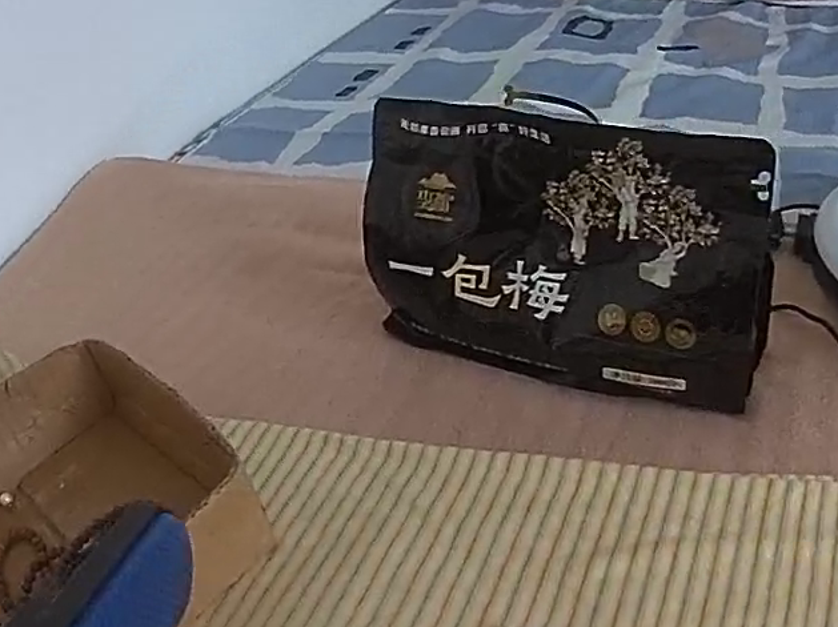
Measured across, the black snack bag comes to 147mm.
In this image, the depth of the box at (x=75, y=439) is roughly 437mm.
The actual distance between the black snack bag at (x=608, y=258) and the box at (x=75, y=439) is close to 334mm.
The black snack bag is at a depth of 437mm.
